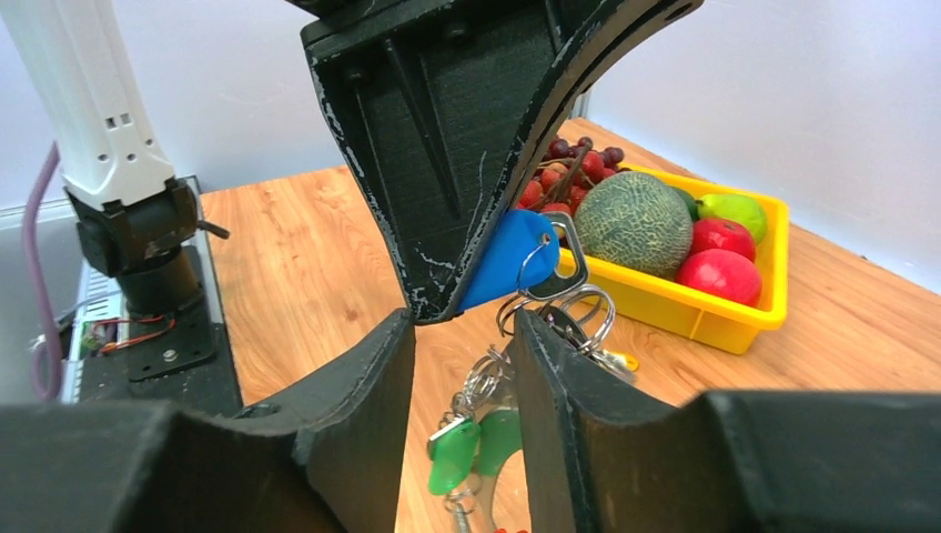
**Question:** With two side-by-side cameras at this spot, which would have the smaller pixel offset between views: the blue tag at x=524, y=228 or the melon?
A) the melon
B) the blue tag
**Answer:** A) the melon

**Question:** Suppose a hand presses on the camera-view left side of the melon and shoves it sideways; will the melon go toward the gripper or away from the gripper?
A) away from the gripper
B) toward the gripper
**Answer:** A) away from the gripper

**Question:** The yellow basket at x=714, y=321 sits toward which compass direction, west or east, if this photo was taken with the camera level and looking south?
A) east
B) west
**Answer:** B) west

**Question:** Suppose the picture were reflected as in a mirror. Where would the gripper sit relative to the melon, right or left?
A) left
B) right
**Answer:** B) right

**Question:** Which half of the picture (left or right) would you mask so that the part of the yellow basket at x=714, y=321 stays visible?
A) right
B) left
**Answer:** B) left

